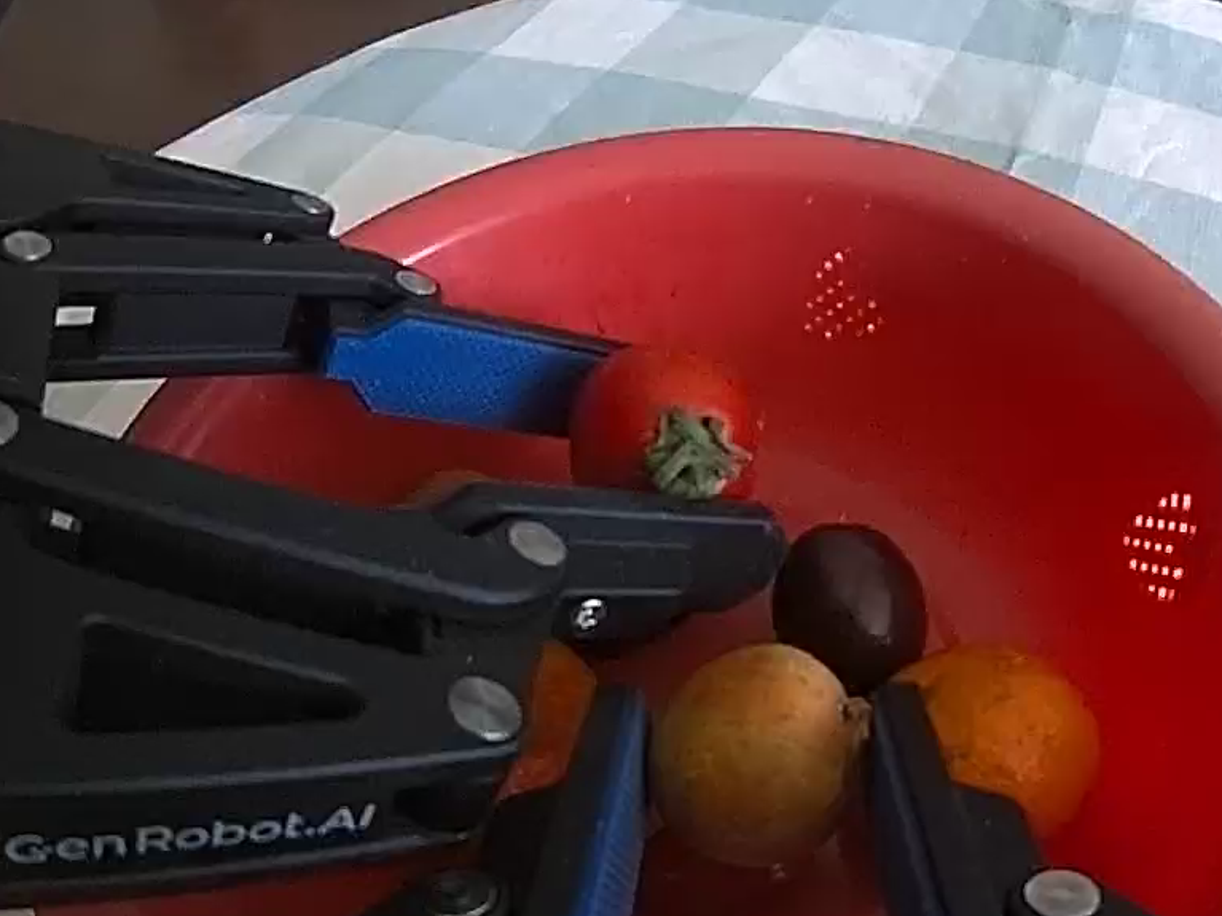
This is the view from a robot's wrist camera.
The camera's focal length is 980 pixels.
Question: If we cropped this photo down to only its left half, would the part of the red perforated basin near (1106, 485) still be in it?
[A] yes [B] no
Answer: [B]

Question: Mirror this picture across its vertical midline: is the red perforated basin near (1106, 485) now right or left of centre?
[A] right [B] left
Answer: [B]

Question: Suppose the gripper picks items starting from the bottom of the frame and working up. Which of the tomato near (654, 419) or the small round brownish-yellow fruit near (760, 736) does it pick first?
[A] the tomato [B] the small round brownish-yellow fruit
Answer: [B]

